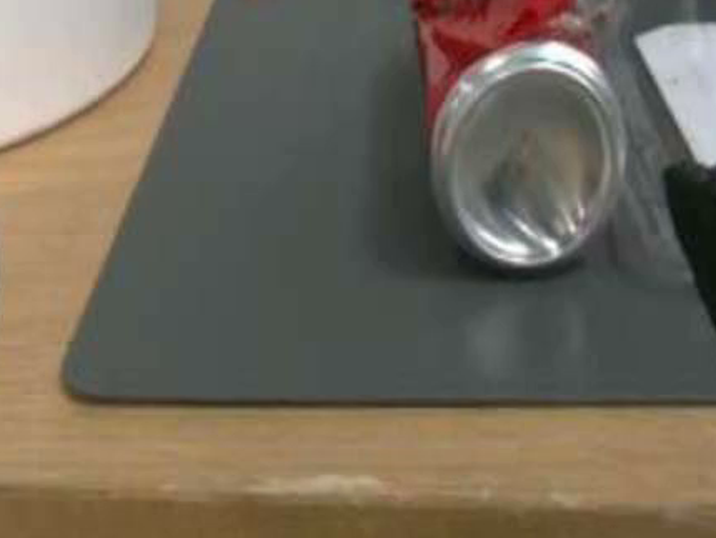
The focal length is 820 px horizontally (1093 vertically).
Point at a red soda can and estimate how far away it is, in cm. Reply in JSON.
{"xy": [508, 74], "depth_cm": 22.6}
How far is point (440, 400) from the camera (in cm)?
21.3
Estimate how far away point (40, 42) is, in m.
0.347
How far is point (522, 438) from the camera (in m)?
0.201
